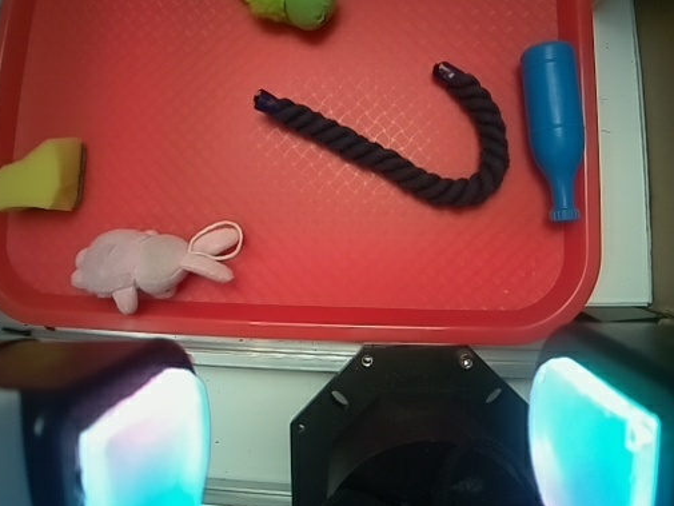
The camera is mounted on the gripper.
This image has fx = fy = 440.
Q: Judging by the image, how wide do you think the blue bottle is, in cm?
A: Roughly 3.3 centimetres.
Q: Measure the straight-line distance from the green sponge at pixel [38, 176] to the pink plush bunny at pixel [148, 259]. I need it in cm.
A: Roughly 9.4 centimetres.
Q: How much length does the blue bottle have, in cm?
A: Roughly 11.4 centimetres.
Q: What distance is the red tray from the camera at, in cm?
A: Roughly 28.7 centimetres.
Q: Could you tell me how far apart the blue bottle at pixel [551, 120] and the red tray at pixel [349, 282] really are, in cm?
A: Roughly 16.3 centimetres.
